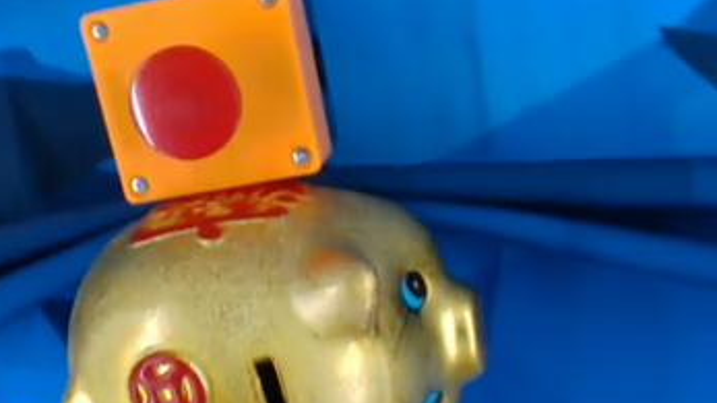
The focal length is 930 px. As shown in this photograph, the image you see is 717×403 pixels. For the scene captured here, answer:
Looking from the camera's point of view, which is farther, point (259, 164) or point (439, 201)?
point (439, 201)

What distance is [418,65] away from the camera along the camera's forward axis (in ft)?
1.31

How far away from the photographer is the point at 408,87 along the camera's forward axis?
1.322 ft

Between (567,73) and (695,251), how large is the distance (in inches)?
3.68

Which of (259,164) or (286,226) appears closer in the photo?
(286,226)

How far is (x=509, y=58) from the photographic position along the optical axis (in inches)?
15.61

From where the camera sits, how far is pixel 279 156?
0.35 metres

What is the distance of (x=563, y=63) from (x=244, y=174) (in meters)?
0.14

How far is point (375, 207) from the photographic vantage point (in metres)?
0.35

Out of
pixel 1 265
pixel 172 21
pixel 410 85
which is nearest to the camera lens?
pixel 172 21

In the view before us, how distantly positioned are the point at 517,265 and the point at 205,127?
162 mm

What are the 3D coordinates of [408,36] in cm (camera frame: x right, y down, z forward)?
(2.1, -6.9, 39.8)

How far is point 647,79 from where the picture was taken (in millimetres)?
393

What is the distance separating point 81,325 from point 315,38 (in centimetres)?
15.6

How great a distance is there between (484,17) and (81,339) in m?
0.21

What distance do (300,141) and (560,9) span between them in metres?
0.12

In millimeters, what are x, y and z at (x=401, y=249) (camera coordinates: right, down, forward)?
(16, 17, 340)

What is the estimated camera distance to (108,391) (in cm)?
32.4

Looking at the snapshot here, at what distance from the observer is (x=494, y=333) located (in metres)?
0.43

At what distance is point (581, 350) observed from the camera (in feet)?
1.39

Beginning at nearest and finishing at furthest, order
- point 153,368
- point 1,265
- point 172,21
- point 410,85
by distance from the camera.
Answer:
point 153,368 → point 172,21 → point 410,85 → point 1,265

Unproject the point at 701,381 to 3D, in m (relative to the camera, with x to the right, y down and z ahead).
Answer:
(0.151, 0.080, 0.422)

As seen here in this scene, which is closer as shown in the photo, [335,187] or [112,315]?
[112,315]
